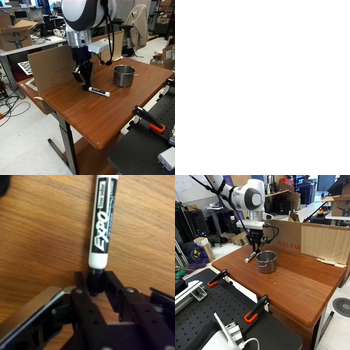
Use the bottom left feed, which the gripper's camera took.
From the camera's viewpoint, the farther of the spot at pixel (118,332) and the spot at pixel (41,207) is the spot at pixel (41,207).
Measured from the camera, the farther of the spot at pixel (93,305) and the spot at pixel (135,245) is the spot at pixel (135,245).
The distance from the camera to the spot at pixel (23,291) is seventeen centimetres.
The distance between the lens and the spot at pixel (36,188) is sixteen centimetres.
